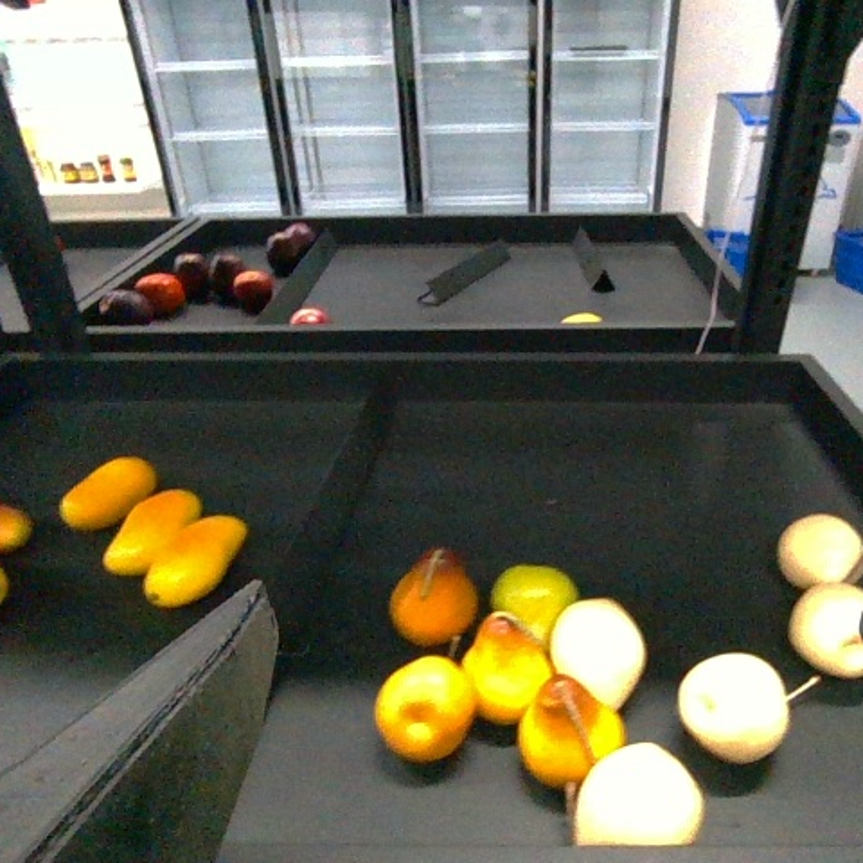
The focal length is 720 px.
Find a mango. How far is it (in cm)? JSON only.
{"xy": [162, 513], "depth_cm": 77.6}
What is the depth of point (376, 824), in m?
0.505
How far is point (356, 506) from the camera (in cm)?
85.9
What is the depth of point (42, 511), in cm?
83.4
